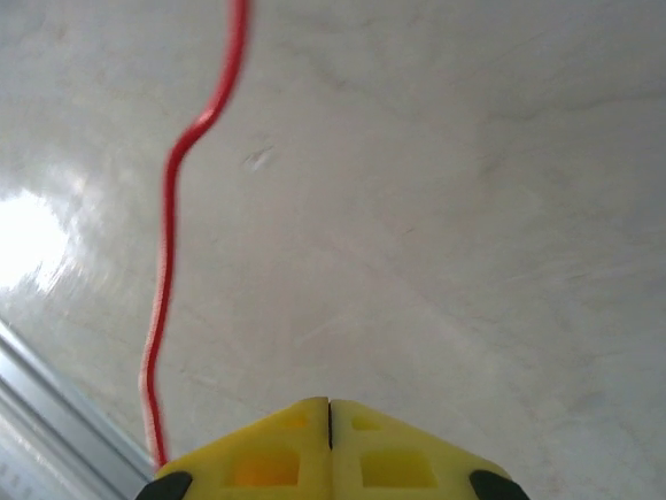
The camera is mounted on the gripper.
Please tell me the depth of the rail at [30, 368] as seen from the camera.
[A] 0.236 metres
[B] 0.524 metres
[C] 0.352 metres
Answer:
A
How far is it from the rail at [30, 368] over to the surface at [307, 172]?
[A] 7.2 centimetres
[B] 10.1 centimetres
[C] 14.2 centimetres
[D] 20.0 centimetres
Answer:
D
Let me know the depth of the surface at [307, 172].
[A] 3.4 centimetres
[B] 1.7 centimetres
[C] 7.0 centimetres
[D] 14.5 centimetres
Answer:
D
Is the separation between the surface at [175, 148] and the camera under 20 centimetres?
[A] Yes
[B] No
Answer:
A
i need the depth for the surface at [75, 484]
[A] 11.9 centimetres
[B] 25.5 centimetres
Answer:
B
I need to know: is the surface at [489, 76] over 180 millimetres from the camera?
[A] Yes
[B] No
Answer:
B
